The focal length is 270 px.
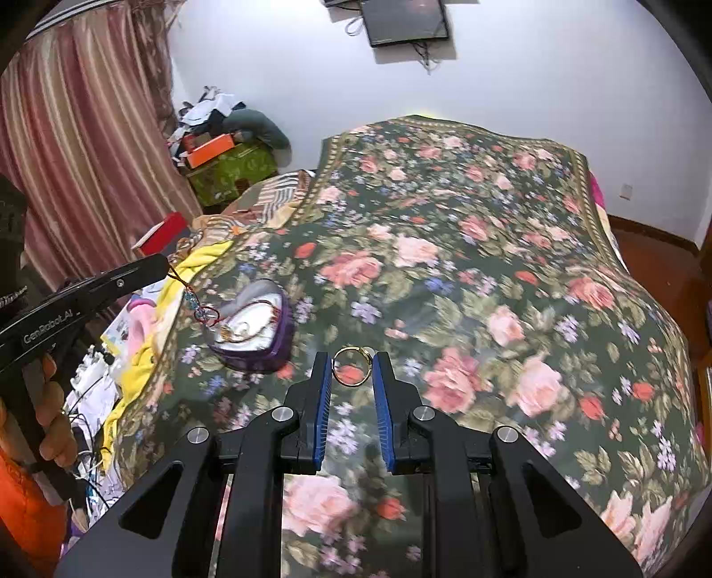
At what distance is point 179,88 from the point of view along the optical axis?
1357 millimetres

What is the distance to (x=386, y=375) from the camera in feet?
0.32

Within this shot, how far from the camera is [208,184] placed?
1.45 m

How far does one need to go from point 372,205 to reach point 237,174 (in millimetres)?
1209

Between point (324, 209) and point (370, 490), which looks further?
point (324, 209)

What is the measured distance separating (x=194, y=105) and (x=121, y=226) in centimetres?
95.1

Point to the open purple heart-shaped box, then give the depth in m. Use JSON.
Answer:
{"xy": [267, 355], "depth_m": 0.233}

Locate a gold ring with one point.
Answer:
(351, 381)

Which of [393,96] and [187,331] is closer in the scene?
[187,331]

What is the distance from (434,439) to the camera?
0.07 meters

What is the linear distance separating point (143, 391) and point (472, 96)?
1.59 metres

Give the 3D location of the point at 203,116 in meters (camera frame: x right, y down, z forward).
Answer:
(-0.834, -1.033, 1.189)

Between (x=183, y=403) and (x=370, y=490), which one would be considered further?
(x=183, y=403)

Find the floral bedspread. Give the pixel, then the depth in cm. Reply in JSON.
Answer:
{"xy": [445, 267], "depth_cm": 27.0}

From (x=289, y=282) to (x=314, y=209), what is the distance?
29.7 centimetres

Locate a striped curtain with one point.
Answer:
(66, 155)

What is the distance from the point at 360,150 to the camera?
2.047 feet

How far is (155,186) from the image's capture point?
4.461ft

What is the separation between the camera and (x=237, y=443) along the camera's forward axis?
66mm

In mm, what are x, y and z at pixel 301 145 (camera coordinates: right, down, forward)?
(-293, -946, 1551)

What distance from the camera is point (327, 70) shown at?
3.682 feet
